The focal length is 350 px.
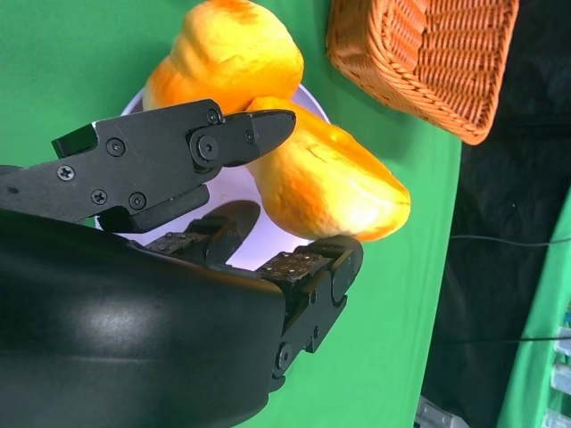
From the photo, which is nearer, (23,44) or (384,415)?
(23,44)

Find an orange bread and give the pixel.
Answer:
(330, 179)

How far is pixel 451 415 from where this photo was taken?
674mm

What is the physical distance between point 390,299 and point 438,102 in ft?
0.732

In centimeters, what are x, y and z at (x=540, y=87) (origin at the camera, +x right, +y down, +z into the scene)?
(49.7, -24.9, 68.0)

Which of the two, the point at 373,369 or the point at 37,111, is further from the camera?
the point at 373,369

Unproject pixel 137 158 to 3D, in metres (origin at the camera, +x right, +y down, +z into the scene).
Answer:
(-0.043, -0.016, 0.098)

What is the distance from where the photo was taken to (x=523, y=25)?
714 mm

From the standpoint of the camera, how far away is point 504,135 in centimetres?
70.4

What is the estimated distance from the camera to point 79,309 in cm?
6.3

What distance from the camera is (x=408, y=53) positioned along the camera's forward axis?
0.362 meters

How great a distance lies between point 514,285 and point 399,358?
0.367m

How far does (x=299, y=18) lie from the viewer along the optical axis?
0.282 m

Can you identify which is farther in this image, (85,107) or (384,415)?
(384,415)

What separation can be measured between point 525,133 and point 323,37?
0.581m

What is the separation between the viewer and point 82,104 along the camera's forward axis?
7.59 inches

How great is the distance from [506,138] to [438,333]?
0.422m

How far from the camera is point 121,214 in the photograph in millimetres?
101
